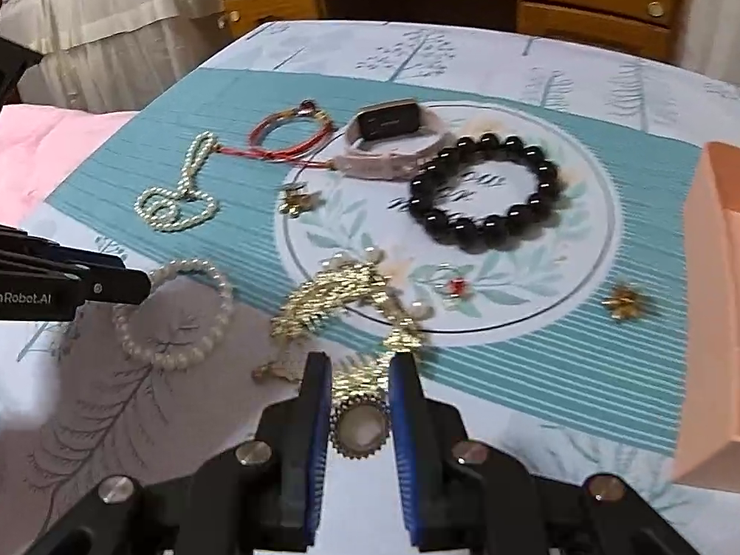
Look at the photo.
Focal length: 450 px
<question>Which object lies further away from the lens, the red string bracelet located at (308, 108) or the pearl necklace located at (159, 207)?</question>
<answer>Probably the red string bracelet.</answer>
